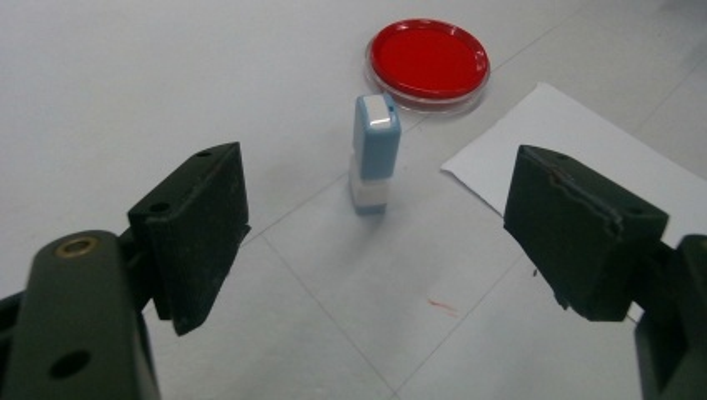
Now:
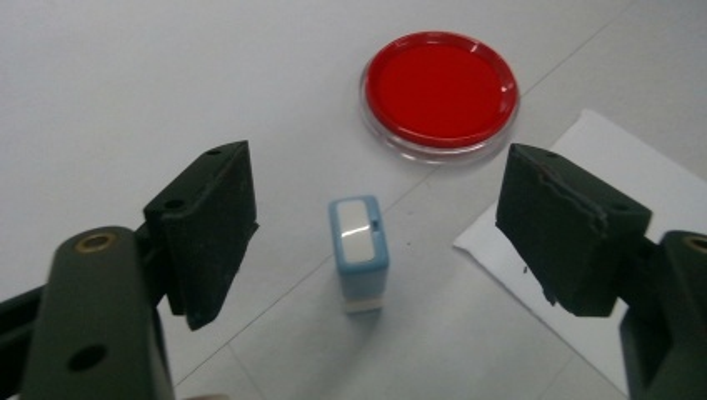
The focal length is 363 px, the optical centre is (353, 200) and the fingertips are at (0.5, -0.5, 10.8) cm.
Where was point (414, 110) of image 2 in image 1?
[409, 73]
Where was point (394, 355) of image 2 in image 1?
[395, 243]
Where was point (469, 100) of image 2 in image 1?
[451, 67]
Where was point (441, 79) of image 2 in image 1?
[429, 52]
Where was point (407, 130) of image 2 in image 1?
[405, 85]
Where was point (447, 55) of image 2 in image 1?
[433, 36]
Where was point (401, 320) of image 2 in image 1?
[400, 219]
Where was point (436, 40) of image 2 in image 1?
[424, 25]
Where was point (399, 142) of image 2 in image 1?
[398, 95]
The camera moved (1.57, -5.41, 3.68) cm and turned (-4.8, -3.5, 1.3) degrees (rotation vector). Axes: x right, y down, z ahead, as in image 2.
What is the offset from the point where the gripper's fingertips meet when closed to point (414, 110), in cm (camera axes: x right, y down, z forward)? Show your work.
Match in image 1: (409, 73)
Lens distortion: small
Without the rotation = (409, 73) rotated by (4.8, 3.5, -1.3) degrees = (431, 34)
Parallax in y = 34 - 110 = -76 px
Pixels from centre = 34 - 200 = -166 px
Depth = (focal length · move down - pixels from centre · move ahead) / parallax = (363 · (-5.41) - (-166) · 3.68) / (-76) = (-1963.83 - (-610.88)) / (-76) = -1352.95 / (-76) = 17.8 cm
Right of the camera = (x - centre x) · depth / focal length = (414 - 353) · 17.8 / 363 = 3.0 cm
Down from the camera = (y - centre y) · depth / focal length = (110 - 200) · 17.8 / 363 = -4.4 cm
Offset = (right, down, depth) - fingertips = (3.0, -4.4, 17.8) - (0.5, -0.5, 10.8) = (2.5, -3.9, 7.0) cm
Would the fingertips close on that exact spot? no
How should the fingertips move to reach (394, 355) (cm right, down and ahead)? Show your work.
Match in image 1: (395, 243)
Lens distortion: small
Without the rotation = (395, 243) rotated by (4.8, 3.5, -1.3) degrees = (418, 211)
Parallax in y = 211 - 355 = -144 px
Pixels from centre = 211 - 200 = 11 px
Depth = (focal length · move down - pixels from centre · move ahead) / parallax = (363 · (-5.41) - 11 · 3.68) / (-144) = (-1963.83 - 40.48) / (-144) = -2004.31 / (-144) = 13.9 cm
Right of the camera = (x - centre x) · depth / focal length = (394 - 353) · 13.9 / 363 = 1.6 cm
Down from the camera = (y - centre y) · depth / focal length = (355 - 200) · 13.9 / 363 = 5.9 cm
Offset = (right, down, depth) - fingertips = (1.6, 5.9, 13.9) - (0.5, -0.5, 10.8) = (1.1, 6.4, 3.1) cm
Would the fingertips close on that exact spot? no
